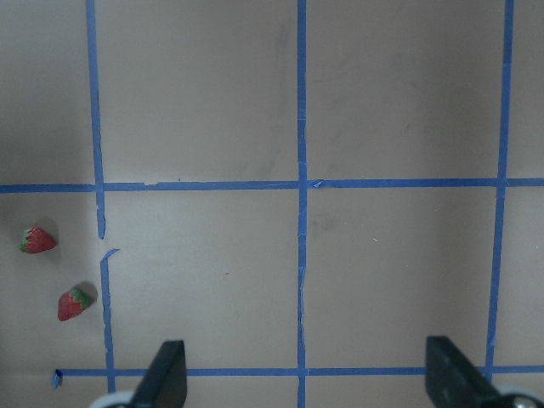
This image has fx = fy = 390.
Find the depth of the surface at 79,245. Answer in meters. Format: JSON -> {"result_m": 0.482}
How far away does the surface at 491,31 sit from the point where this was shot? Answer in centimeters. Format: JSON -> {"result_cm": 44.7}
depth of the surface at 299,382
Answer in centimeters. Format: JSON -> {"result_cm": 49.9}
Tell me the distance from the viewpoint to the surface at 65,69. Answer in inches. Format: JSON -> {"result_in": 18.0}
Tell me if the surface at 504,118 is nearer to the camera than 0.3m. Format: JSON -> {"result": false}
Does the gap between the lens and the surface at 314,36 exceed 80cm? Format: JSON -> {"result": false}
